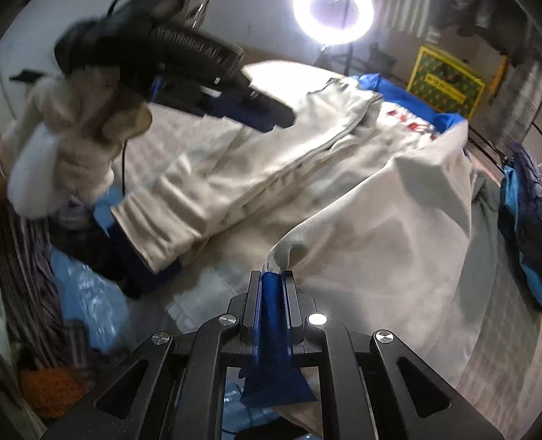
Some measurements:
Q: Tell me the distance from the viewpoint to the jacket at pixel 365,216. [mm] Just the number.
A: 145
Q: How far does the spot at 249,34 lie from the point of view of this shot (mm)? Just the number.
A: 1444
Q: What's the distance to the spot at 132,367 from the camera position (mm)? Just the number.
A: 41
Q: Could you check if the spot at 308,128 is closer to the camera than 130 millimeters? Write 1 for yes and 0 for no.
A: 0
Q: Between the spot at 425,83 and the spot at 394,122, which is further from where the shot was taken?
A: spot at 425,83
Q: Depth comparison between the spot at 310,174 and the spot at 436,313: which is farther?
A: spot at 310,174
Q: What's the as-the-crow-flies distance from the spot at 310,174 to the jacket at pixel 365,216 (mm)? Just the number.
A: 104
